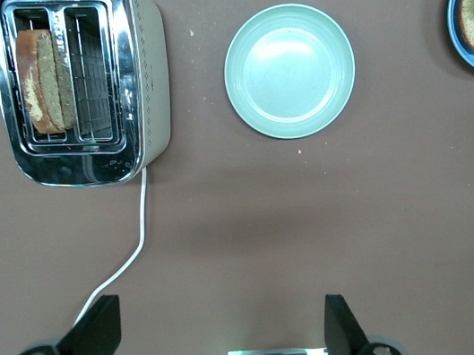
How far is the mint plate at (289, 71) from the fingertips, broken down into sideways, up-down and forward-back (centimetres)? No need to be exact. right 8 centimetres, up 18 centimetres and forward 39 centimetres
Determine, in the wrist camera frame, whether the TCP must shift up or down to point straight at the toaster at (73, 69). up
What distance along the pointing axis separates the jaws from the toaster at (73, 69) (centimetres)? No need to be exact. approximately 23 centimetres
